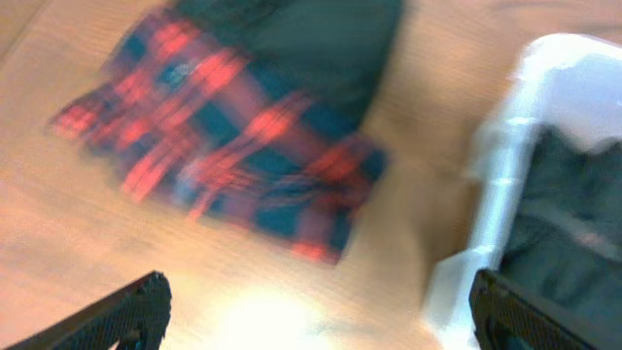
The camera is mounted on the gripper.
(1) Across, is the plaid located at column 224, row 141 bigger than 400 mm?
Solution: no
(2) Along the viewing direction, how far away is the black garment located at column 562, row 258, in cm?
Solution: I'd estimate 23.7 cm.
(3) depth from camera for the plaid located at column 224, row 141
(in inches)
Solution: I'd estimate 13.0 in.
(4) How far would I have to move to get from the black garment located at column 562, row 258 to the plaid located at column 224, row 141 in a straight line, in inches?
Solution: Best guess: 12.3 in.
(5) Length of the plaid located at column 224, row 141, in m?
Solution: Probably 0.308 m.
